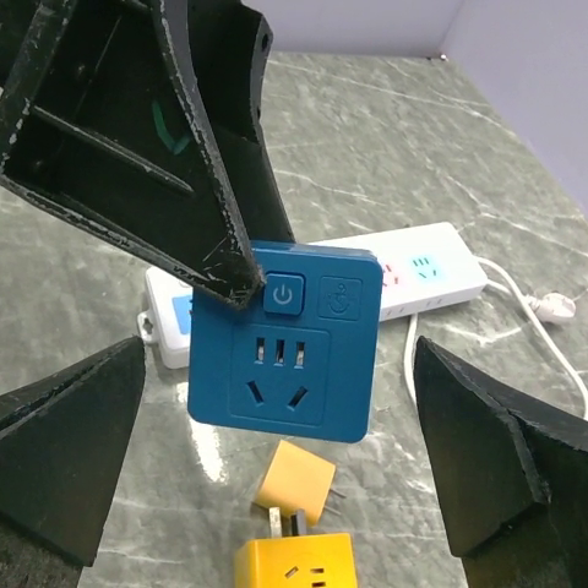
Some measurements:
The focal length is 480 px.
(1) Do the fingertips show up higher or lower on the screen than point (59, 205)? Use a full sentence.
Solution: In the photo, the fingertips appear lower than point (59, 205).
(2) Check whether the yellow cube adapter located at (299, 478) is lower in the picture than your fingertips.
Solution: Yes.
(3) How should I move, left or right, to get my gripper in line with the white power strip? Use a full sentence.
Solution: From the hand's current position, the white power strip is to the right.
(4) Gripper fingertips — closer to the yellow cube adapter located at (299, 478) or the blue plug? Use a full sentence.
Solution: The jaws are nearer to one of the yellow cube adapter located at (299, 478) and the blue plug, namely the blue plug.
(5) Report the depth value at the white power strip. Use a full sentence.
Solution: The z-distance from the camera to the white power strip is 0.440 m.
